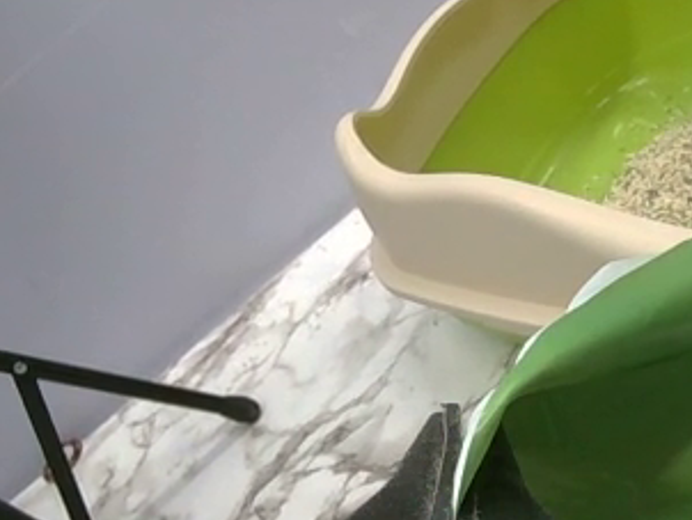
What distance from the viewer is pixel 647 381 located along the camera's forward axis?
5.35 inches

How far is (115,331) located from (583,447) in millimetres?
674

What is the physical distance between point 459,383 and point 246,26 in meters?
0.318

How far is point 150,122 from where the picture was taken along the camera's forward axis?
0.705 m

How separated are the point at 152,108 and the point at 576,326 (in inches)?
24.29

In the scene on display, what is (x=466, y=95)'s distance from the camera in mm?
585

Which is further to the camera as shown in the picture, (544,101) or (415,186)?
(544,101)

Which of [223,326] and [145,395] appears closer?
[145,395]

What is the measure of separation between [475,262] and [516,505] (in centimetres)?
33.8

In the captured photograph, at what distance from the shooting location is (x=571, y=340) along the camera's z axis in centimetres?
11.7

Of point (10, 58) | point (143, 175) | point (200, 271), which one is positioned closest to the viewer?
point (10, 58)

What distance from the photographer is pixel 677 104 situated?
0.581 m

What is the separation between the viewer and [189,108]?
707 millimetres

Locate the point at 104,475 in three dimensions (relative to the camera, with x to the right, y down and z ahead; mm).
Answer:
(-186, 170, 732)

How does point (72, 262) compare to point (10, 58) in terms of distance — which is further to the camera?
point (72, 262)

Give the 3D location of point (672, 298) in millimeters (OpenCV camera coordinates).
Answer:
(46, 5, 122)

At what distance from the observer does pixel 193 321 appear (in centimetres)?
78.7

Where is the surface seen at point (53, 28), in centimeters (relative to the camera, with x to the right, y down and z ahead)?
(-19.3, -15.5, 66.0)

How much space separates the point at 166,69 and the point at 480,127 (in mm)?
241

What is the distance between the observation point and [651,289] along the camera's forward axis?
122mm

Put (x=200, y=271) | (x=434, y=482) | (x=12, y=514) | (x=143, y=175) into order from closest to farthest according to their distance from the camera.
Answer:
(x=434, y=482)
(x=12, y=514)
(x=143, y=175)
(x=200, y=271)

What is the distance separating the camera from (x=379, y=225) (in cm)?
48.9

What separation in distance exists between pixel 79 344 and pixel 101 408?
0.203 ft
